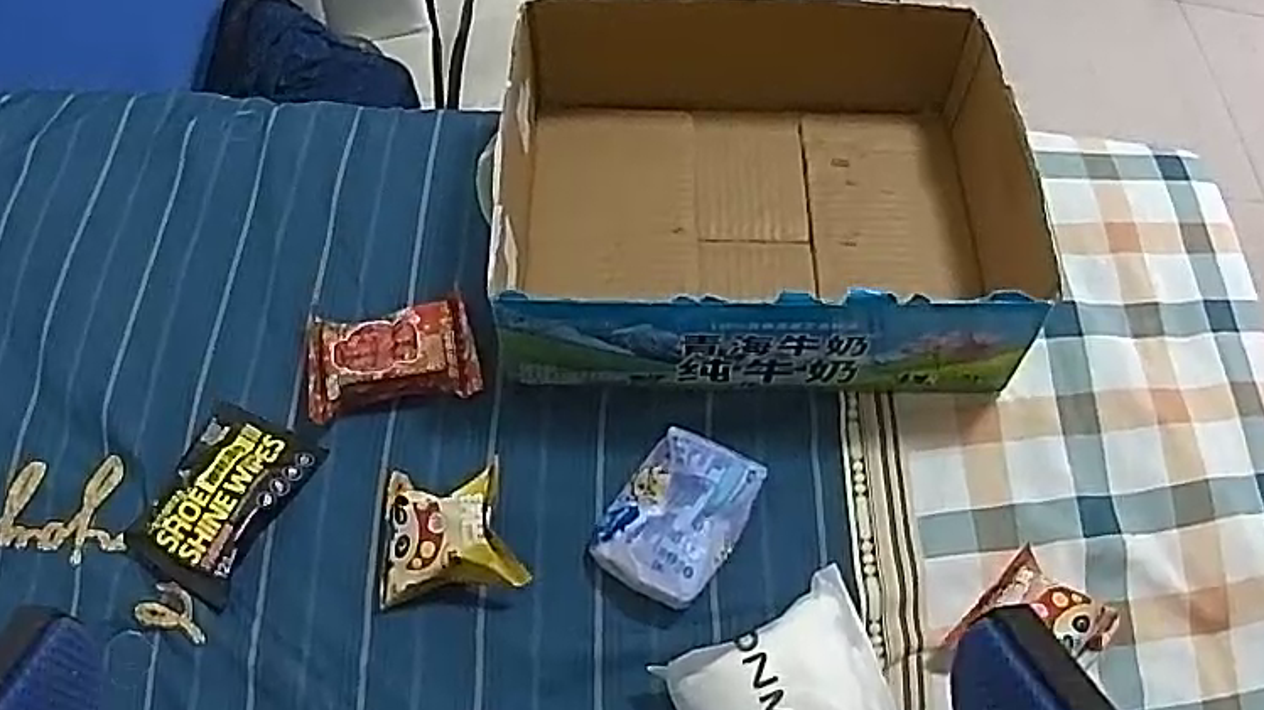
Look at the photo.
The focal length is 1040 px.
**What's the minimum gripper opening that fits around the blue-white tissue pack at (680, 511)?**
0.072 m

**hey which is further back, the cardboard box at (736, 191) or the blue-white tissue pack at (680, 511)**
the cardboard box

